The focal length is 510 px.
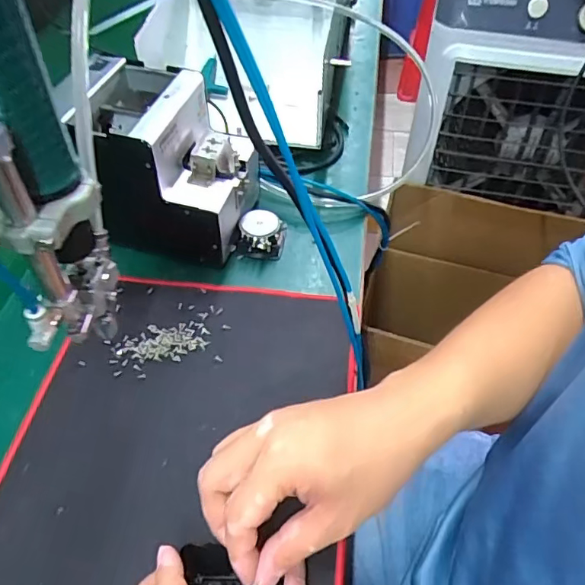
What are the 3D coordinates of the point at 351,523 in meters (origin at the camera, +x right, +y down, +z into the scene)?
(0.034, 0.134, 0.297)

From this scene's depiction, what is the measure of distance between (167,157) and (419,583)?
0.430 meters

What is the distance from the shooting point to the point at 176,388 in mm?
441

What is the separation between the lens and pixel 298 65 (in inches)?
29.89

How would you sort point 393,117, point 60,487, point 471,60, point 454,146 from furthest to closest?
point 393,117 > point 454,146 > point 471,60 > point 60,487

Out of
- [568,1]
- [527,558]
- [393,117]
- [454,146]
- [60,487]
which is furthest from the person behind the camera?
[393,117]

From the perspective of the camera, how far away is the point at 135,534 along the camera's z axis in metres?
0.365

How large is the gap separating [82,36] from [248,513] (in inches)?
11.09

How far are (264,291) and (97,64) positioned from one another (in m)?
0.267

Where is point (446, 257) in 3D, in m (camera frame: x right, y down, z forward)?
(0.291, -0.067, 0.970)

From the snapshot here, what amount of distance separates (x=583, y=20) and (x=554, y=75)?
73mm

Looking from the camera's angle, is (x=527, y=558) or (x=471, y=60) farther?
(x=471, y=60)

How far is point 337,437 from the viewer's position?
0.300 meters

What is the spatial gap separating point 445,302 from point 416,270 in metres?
0.088

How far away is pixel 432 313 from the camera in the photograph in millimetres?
1033

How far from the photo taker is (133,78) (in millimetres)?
510

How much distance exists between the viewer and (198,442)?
408mm

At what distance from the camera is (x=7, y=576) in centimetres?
35.0

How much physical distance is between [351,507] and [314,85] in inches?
26.53

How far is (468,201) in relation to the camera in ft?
2.850

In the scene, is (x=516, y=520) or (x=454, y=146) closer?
(x=516, y=520)

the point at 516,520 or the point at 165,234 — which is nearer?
the point at 516,520

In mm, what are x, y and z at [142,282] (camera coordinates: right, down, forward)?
(-149, -9, 508)
